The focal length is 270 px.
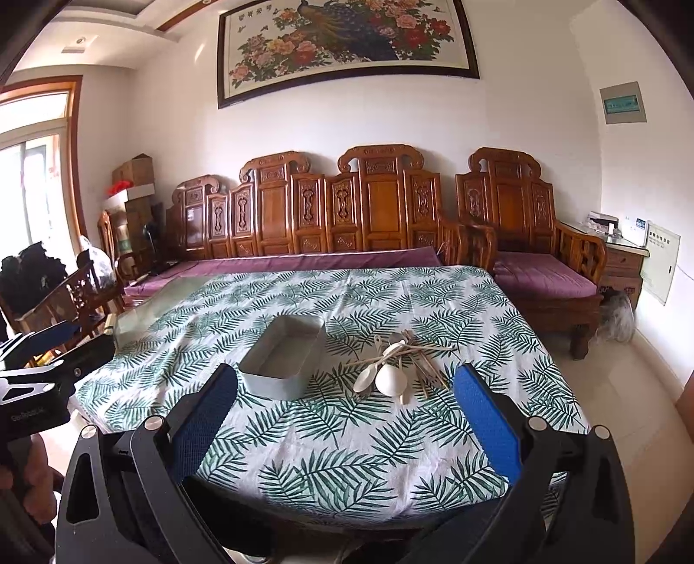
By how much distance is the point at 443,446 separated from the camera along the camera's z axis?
0.32 m

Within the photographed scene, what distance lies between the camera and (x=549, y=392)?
35.5cm

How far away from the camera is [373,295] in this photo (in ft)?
2.58

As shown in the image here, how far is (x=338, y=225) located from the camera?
1595 millimetres

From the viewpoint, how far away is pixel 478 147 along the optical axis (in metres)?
1.33

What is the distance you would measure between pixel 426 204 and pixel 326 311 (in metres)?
1.08

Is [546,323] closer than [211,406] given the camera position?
No

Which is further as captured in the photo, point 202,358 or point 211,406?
point 202,358

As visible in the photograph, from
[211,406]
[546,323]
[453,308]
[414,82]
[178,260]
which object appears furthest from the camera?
[178,260]

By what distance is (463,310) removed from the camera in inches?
25.82

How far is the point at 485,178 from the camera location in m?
1.36

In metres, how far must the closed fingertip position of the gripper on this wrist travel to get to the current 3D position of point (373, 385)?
0.35

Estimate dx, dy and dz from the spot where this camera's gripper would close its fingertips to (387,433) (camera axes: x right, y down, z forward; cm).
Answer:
(6.1, 17.2, 22.6)

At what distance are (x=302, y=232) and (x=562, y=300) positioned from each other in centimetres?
150.2

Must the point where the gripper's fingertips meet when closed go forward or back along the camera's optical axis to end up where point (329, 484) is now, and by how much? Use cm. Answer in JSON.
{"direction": "forward", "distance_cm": 15.4}

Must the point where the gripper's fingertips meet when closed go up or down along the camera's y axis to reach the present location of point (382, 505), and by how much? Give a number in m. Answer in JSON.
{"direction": "down", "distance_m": 0.226}

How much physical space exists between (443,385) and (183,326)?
71.0 cm

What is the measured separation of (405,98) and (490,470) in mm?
1777

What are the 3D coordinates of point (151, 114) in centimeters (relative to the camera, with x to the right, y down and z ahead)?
(-177.3, -163.0, 152.9)

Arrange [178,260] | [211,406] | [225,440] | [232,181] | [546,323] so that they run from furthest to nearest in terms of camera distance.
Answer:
[178,260] → [232,181] → [546,323] → [225,440] → [211,406]

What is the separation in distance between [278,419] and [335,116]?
1.67 metres

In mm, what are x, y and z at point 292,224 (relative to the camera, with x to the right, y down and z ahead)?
(-337, -439, 1647)

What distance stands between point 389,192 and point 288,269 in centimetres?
74.0

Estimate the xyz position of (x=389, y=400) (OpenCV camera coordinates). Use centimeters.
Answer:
(7.3, 17.9, 41.9)

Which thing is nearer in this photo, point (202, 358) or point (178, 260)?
point (202, 358)

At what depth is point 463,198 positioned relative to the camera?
142.4cm

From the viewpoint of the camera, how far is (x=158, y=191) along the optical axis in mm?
1809
